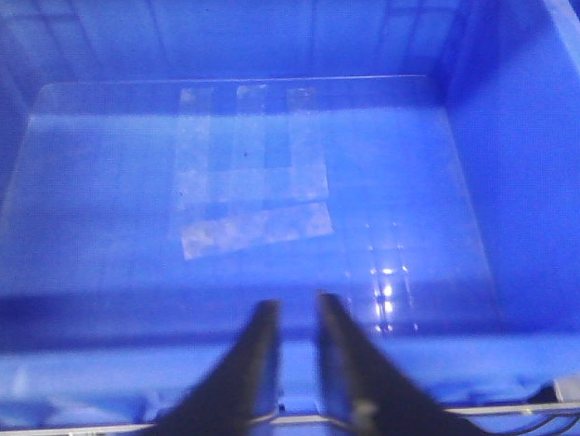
| foreground pick, the surface at (445, 420) vs the surface at (232, 158) | the surface at (445, 420) |
| depth at the surface at (243, 363) | 8 centimeters |
| distance from camera to the surface at (455, 331) | 36 centimeters |
| closest between the surface at (358, 175) and the surface at (157, 361) | the surface at (157, 361) |
| the surface at (428, 141) distance to camera | 43 centimeters |
